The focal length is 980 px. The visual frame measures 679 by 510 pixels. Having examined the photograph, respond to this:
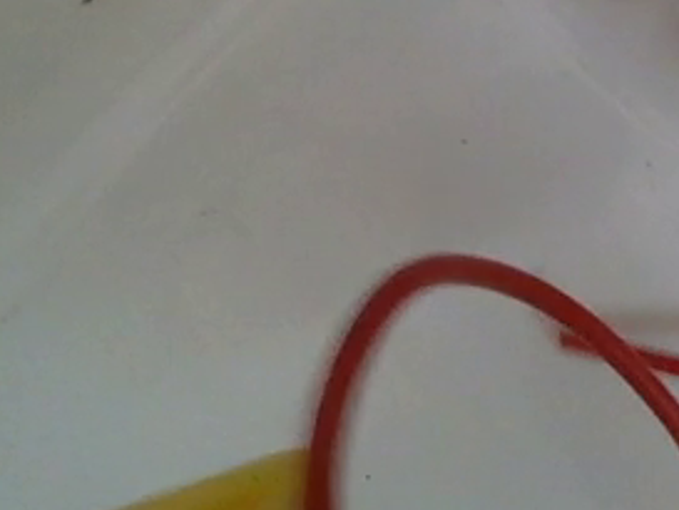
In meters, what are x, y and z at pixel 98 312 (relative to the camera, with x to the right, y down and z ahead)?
(-0.035, 0.008, 0.155)

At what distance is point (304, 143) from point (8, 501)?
70mm

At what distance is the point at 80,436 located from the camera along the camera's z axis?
15.8cm

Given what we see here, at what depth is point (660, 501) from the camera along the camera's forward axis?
5.70 inches

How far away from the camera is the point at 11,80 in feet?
0.453

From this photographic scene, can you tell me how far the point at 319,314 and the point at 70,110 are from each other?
4.7cm

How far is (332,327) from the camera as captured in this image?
150 millimetres

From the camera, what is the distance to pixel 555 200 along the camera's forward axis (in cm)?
14.2

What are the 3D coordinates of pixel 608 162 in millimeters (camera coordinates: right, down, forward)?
(39, -13, 139)

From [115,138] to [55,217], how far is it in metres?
0.015

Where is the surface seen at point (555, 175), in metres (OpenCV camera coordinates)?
(0.032, -0.012, 0.141)

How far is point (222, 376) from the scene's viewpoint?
0.154 meters

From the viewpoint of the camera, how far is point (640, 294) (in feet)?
0.463

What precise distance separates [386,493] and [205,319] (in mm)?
37

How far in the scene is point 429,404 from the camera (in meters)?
0.149

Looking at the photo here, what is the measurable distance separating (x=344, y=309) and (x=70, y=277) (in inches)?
1.61

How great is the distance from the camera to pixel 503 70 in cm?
14.0

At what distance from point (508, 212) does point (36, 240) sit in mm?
70
